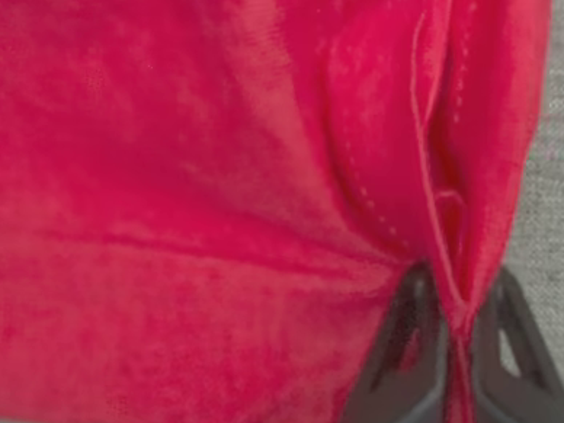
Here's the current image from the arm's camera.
**Question:** distance camera pixel (x=16, y=201)
**Answer:** That's 140 mm.

**Question:** How far away does pixel (x=204, y=122) sit from the point where this was shot?
**Answer:** It's about 124 mm away.

**Question:** How far is pixel (x=457, y=55) from where the picture was taken?
**Answer:** About 115 mm from the camera.

**Question:** How far into the scene is pixel (x=12, y=119), counting from the camera?
**Answer:** Its depth is about 137 mm.

**Question:** Determine the distance from pixel (x=204, y=122) to pixel (x=336, y=294).
**Answer:** roughly 36 mm

**Question:** Could you estimate how far pixel (x=336, y=294) is from the camera?
**Answer:** 124 mm from the camera.

**Question:** distance from camera to pixel (x=183, y=121)?
**Answer:** It's roughly 126 mm from the lens.

**Question:** How far is pixel (x=327, y=271) from me, looking through this camera?
**Answer:** Somewhere near 124 mm.

